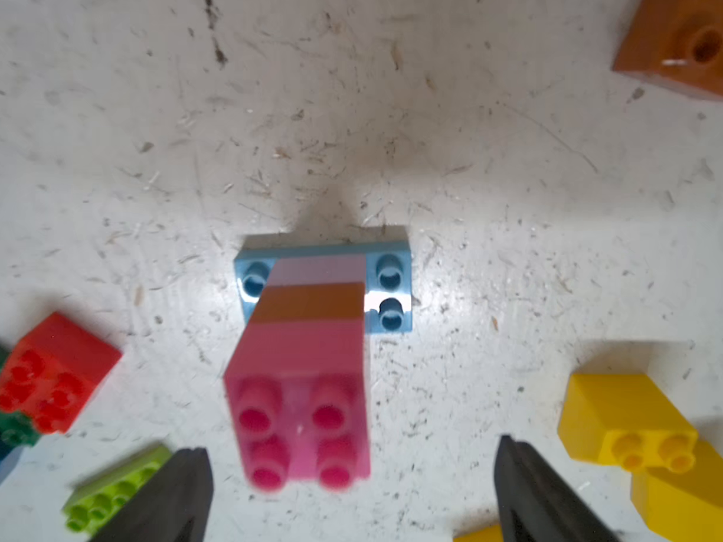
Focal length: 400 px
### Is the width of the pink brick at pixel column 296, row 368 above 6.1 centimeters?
nope

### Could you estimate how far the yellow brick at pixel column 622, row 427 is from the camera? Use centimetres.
approximately 14.1 centimeters

